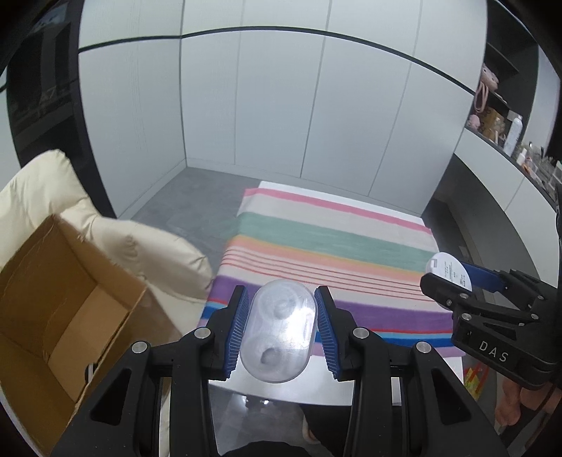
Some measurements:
Q1. So which is further, the spot at (393, 390) or the spot at (138, 330)?
A1. The spot at (393, 390).

Q2. So which is further, the spot at (130, 226) or the spot at (270, 135)?
A2. The spot at (270, 135).

Q3. So which is further, the spot at (313, 356) or the spot at (387, 206)?
A3. The spot at (387, 206).

